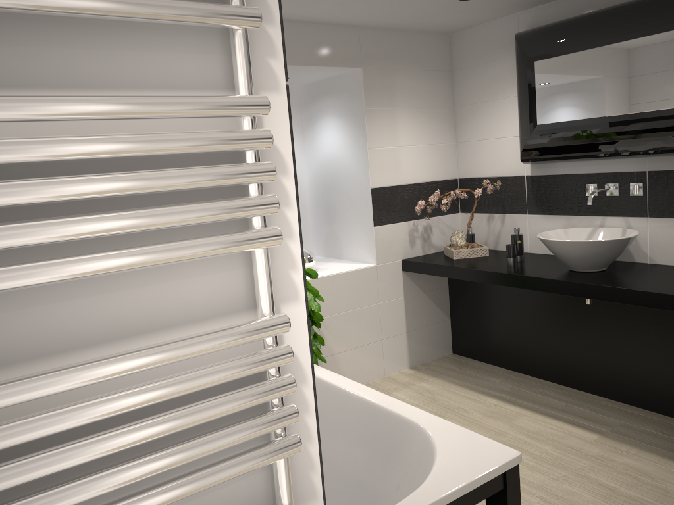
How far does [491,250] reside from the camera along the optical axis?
4469 mm

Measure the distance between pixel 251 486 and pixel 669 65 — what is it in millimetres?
3197

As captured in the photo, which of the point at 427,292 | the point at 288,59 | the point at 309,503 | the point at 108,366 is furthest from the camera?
the point at 427,292

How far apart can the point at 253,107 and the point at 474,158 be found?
411cm

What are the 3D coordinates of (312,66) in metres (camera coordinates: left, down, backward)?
(0.16, -1.10, -3.84)

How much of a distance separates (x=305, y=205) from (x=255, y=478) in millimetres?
4214

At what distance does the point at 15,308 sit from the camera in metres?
0.53

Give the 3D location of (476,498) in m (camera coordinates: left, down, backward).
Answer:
(-0.40, 0.77, -1.68)

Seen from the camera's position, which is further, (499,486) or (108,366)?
(499,486)

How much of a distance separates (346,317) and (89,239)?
3.60m

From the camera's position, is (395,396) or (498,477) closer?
(498,477)

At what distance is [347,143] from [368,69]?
0.55 meters

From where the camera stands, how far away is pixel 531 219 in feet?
13.6

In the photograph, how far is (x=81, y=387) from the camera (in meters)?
0.52

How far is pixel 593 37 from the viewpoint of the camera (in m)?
3.35

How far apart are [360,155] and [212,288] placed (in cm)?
364

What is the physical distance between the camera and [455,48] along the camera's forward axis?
14.8 ft

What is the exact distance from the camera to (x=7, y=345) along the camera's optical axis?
524 millimetres

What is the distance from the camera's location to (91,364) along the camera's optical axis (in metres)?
0.52

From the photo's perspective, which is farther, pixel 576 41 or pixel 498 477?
pixel 576 41

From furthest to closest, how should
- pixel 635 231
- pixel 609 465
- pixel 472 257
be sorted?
pixel 472 257 → pixel 635 231 → pixel 609 465

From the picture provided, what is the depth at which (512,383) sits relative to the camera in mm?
4013

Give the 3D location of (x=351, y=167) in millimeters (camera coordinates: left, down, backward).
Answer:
(-110, -489, -4319)
